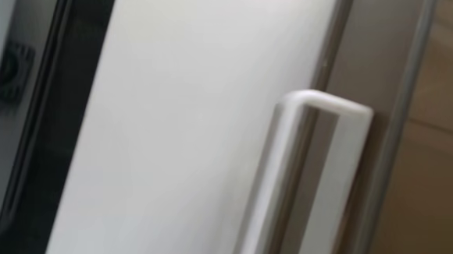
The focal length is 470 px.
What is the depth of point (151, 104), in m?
0.239
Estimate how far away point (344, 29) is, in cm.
23.8
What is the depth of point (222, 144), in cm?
24.7
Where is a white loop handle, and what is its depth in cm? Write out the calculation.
Pixel: (354, 116)
Endpoints: (247, 207), (336, 233)
Span in the image = √((336 − 247)² + (233 − 207)²) = 93 px
Physical span ≈ 3.4 cm
Depth = focal length × physical span ÷ span in the image = 470 × 3.4 ÷ 93 = 17.2 cm
